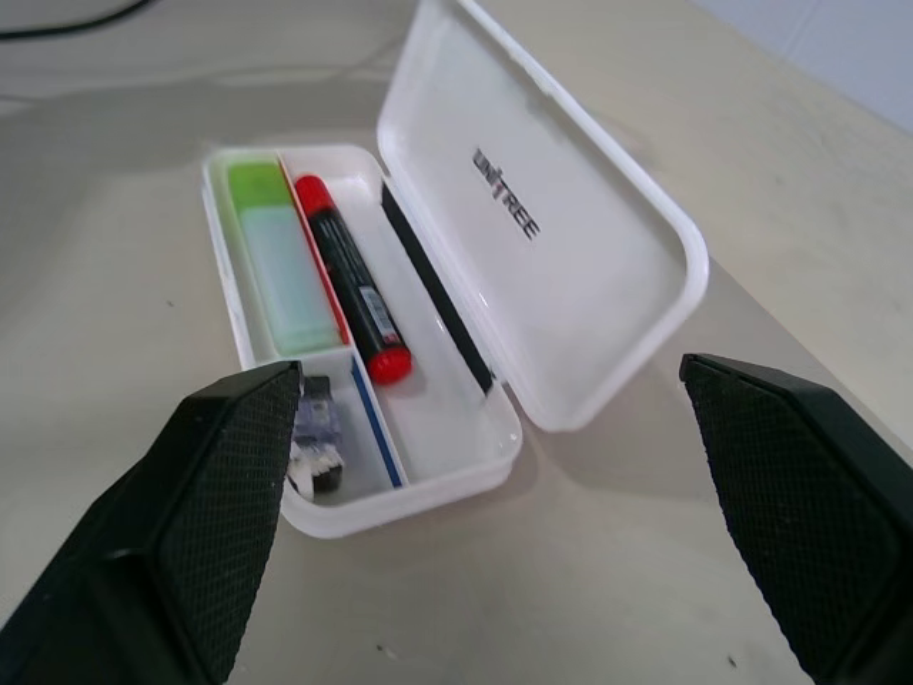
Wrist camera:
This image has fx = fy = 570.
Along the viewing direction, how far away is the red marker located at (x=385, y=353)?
approx. 215 millimeters
